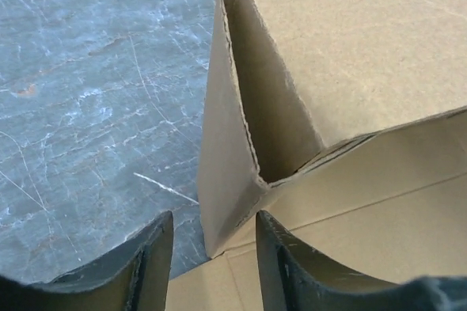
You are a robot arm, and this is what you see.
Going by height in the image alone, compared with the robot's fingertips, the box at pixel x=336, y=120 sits higher.
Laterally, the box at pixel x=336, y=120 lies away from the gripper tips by 3.8cm right.
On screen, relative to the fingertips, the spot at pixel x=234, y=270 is lower.
